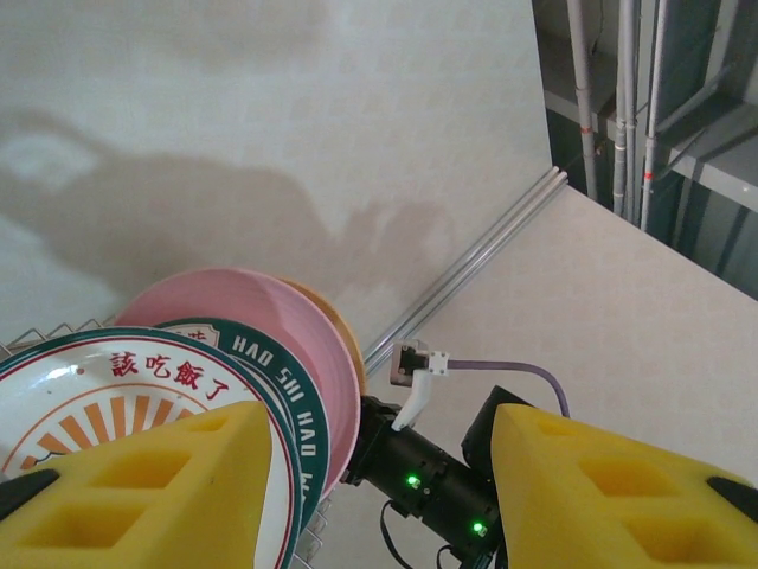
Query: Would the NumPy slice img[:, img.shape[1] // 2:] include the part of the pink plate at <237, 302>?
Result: no
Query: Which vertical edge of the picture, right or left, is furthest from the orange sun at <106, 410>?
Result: right
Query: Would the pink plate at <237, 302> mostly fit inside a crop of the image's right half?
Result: no
